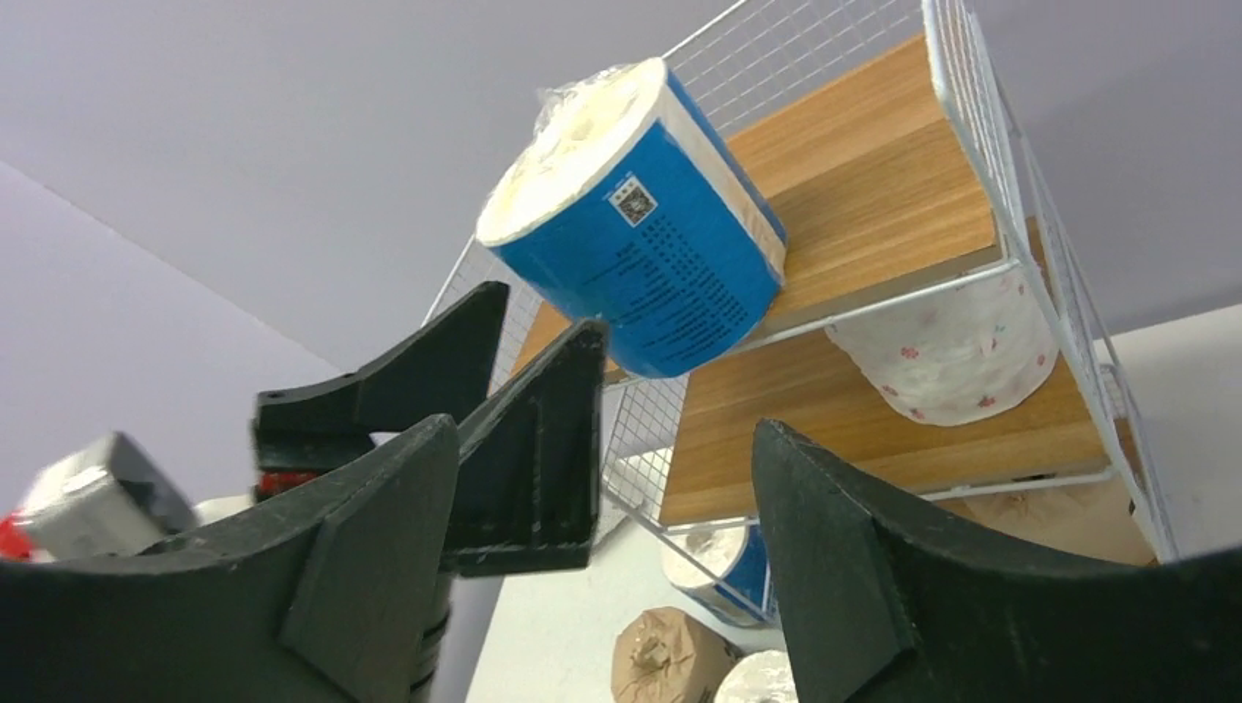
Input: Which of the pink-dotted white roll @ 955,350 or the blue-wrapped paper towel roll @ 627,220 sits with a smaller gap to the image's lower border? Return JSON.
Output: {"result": "the pink-dotted white roll"}
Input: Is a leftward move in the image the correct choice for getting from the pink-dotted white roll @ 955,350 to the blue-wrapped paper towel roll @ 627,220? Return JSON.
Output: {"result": "yes"}
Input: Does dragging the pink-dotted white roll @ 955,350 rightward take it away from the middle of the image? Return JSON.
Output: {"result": "yes"}
